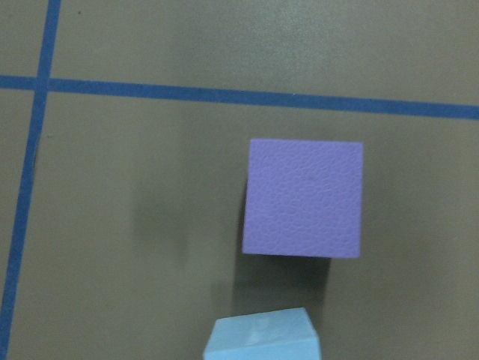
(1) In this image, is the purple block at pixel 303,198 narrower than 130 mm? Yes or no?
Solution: Yes
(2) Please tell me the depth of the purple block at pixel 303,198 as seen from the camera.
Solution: Roughly 7.2 in
